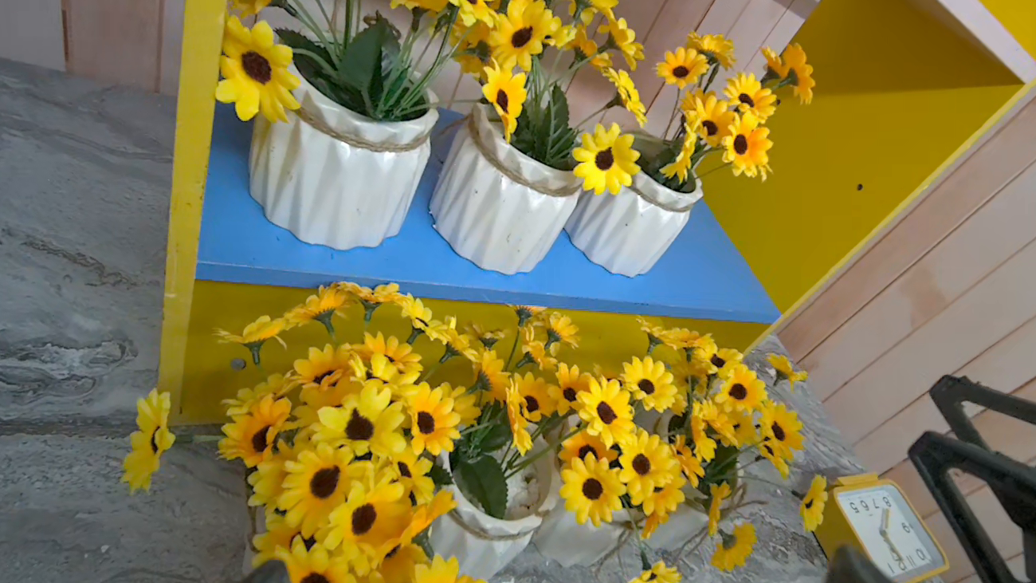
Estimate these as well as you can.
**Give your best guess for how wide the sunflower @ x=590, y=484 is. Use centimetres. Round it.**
Around 3 centimetres, I'd say.

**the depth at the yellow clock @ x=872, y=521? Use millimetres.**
Somewhere near 572 millimetres.

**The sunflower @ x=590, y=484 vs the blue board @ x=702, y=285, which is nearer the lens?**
That would be the sunflower.

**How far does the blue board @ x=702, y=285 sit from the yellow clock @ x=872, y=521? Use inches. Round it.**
approx 13 inches

